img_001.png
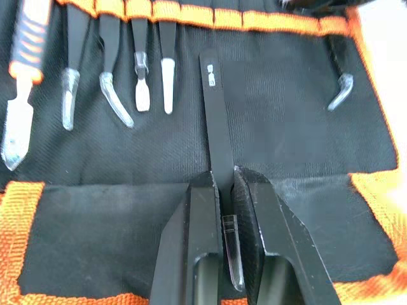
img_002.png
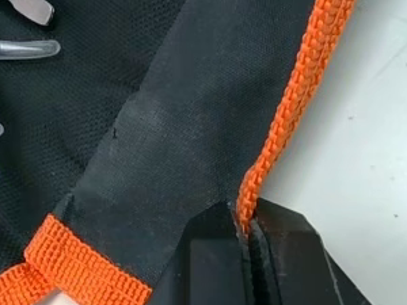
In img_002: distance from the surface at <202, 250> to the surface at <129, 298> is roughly 3.4 centimeters
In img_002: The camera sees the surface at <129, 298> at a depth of 9.9 centimeters.
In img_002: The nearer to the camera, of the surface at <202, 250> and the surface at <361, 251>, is the surface at <202, 250>.
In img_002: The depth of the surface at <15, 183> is 12.0 centimeters.
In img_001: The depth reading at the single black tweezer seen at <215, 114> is 11.3 centimeters.
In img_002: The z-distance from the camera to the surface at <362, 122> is 10.9 centimeters.
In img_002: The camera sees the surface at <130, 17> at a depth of 12.7 centimeters.
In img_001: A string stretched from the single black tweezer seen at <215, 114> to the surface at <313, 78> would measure 6.1 centimeters.
